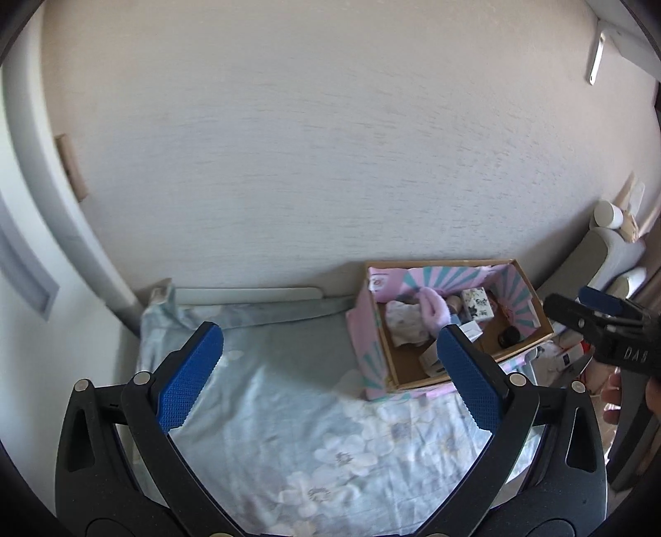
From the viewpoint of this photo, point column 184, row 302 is 13.0 in away.
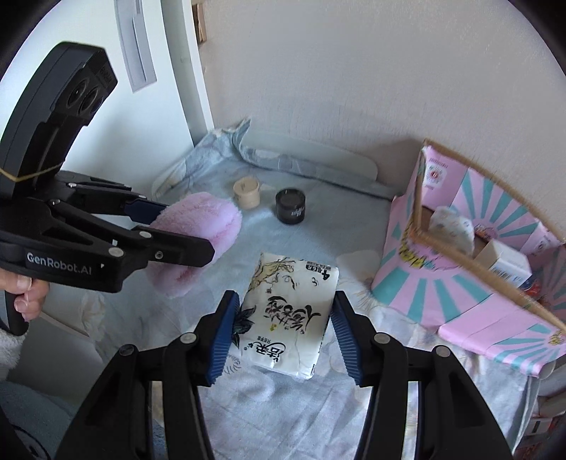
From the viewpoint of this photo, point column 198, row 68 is 9.7 in away.
